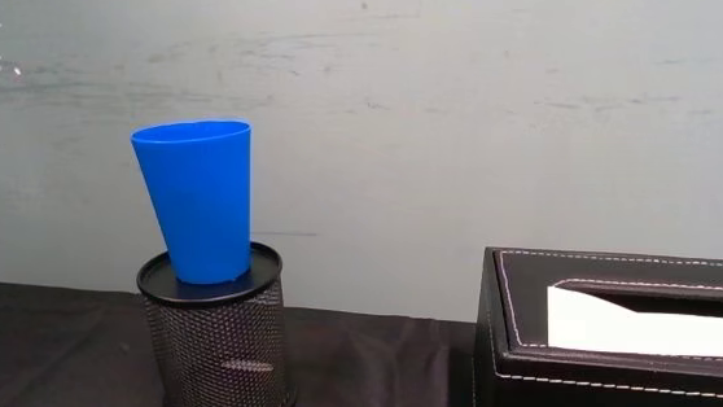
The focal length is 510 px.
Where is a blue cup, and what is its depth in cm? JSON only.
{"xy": [195, 162], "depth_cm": 24.8}
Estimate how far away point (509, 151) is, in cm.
64.4
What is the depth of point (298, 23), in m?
0.624
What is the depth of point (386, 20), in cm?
60.5
